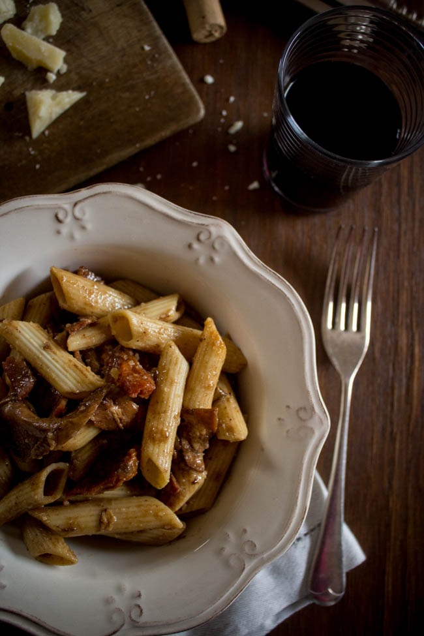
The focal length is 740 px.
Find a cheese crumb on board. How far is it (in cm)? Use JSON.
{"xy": [47, 107], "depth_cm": 34.4}
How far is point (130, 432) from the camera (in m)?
0.291
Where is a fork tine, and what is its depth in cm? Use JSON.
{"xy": [368, 286], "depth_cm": 35.1}
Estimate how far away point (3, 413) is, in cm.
27.5
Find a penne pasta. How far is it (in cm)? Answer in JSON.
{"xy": [107, 516], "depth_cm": 27.6}
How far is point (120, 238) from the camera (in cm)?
29.7
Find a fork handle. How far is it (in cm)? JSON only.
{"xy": [333, 518], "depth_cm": 33.5}
